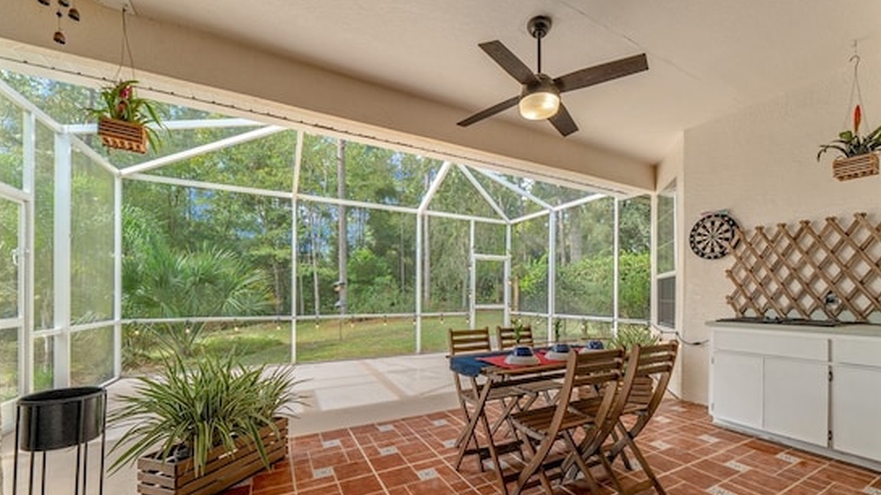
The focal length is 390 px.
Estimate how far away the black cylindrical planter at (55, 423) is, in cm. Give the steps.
Opposite edges: (16, 423), (106, 412)
Physical size: about 35.6 cm
Size in pixels = sqrt((106 - 16)^2 + (423 - 412)^2) = 91 px
Depth = focal length * physical size / size in pixels = 390 * 35.6 / 91 = 152.6 cm
